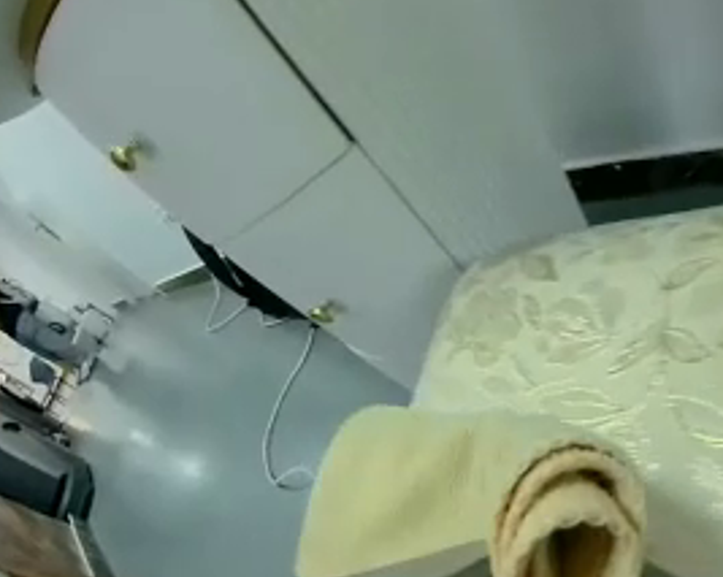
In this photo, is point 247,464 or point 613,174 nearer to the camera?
point 613,174

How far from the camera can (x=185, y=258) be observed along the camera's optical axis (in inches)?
89.32

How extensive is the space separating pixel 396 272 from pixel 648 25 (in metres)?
0.543

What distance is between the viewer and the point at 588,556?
0.222 ft

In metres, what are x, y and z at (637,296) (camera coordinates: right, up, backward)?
(0.104, -0.001, -0.133)

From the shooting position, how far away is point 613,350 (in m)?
0.128

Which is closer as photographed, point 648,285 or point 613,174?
point 648,285

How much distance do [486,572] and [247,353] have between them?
1.496 m

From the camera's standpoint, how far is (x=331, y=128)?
1.024 ft

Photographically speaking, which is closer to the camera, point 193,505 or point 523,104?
point 523,104

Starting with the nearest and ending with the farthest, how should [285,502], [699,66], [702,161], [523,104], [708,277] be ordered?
[708,277] → [523,104] → [699,66] → [702,161] → [285,502]

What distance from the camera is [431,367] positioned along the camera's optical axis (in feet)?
0.655

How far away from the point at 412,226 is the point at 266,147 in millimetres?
133

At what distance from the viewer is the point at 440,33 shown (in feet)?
1.033

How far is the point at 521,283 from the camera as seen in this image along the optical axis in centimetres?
18.4

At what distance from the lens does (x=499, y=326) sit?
17.7 cm

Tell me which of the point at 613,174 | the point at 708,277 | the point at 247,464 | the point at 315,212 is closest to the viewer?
the point at 708,277

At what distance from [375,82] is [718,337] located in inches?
11.35

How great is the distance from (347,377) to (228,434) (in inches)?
20.95

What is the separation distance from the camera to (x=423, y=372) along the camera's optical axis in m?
0.207

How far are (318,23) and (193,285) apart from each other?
7.834 ft

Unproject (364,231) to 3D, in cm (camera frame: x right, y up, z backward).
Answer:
(0.1, 4.9, -37.2)

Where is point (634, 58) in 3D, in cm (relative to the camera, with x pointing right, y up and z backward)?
(39.3, 39.6, -52.1)
